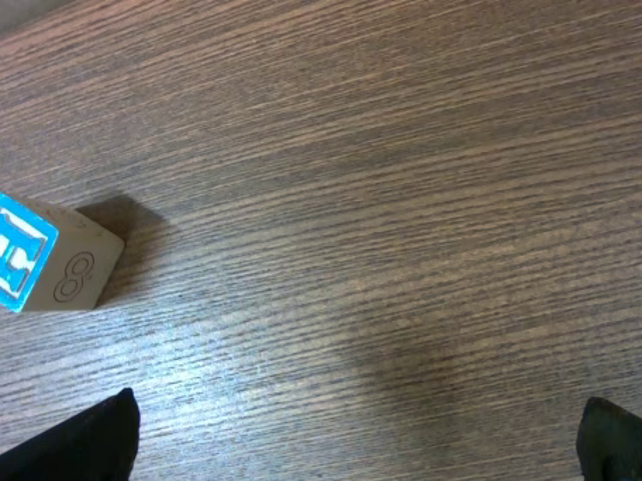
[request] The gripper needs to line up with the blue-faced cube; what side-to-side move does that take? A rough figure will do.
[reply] left 10 centimetres
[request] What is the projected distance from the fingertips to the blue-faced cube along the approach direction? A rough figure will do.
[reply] 6 centimetres
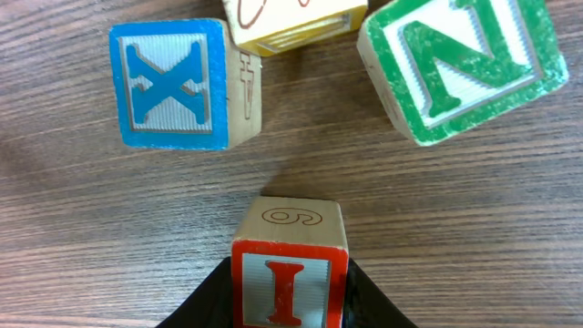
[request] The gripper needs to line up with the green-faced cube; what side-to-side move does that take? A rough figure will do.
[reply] right 3 centimetres
